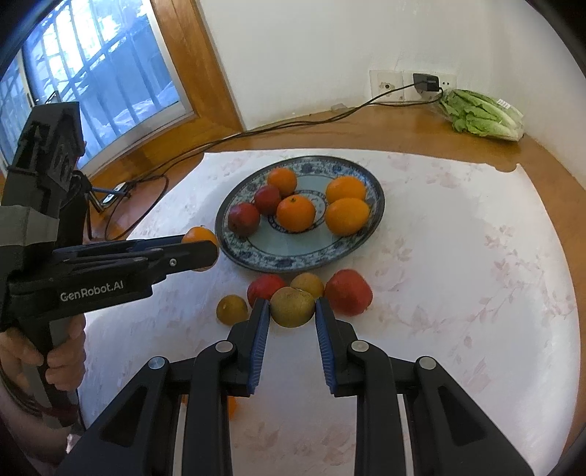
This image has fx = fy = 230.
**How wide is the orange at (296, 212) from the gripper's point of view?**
3.6 centimeters.

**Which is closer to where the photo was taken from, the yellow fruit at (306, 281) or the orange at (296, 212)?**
The yellow fruit.

